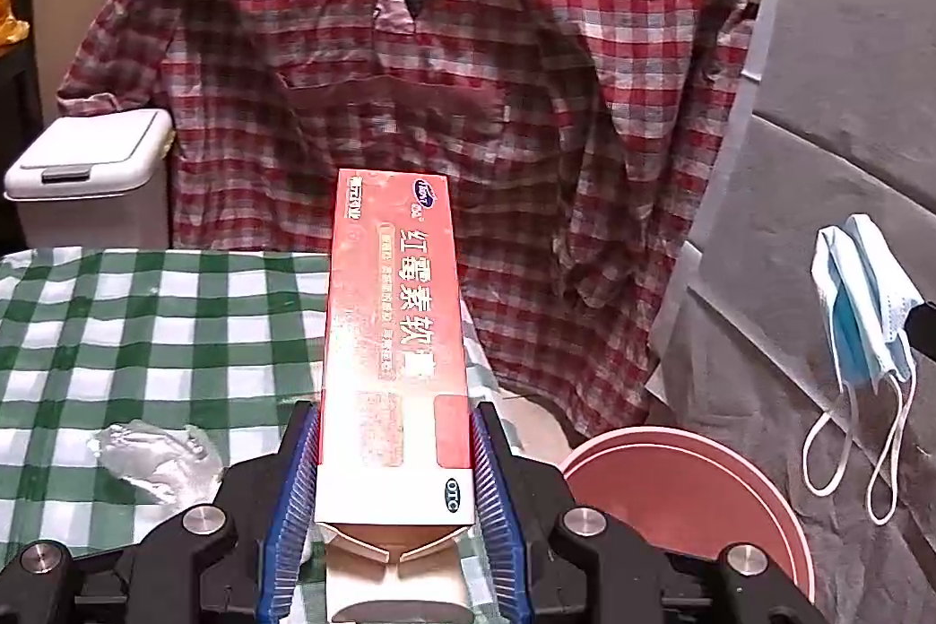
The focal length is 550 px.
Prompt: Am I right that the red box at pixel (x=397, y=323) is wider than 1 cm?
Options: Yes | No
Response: Yes

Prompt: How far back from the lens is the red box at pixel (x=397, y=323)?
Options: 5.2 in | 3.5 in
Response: 5.2 in

